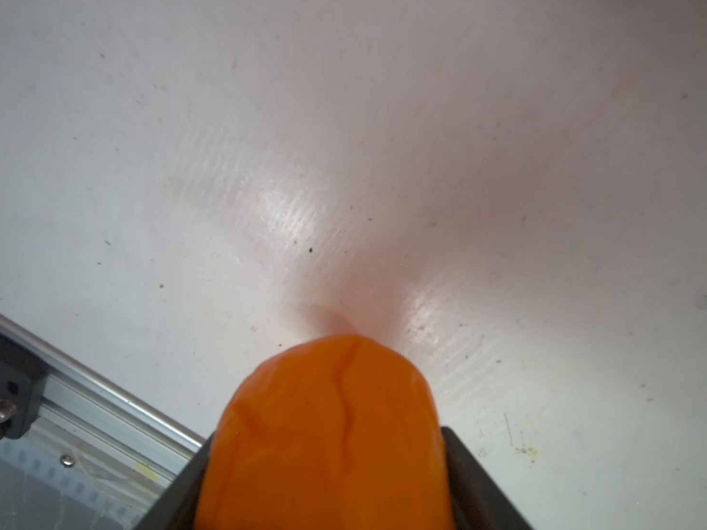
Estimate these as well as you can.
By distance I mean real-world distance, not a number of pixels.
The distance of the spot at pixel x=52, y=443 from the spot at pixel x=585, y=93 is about 318 mm.
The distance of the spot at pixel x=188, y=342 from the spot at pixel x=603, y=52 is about 183 mm.
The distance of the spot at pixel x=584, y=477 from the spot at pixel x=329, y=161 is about 179 mm.
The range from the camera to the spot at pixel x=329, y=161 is 110 mm.
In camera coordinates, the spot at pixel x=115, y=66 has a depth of 104 mm.
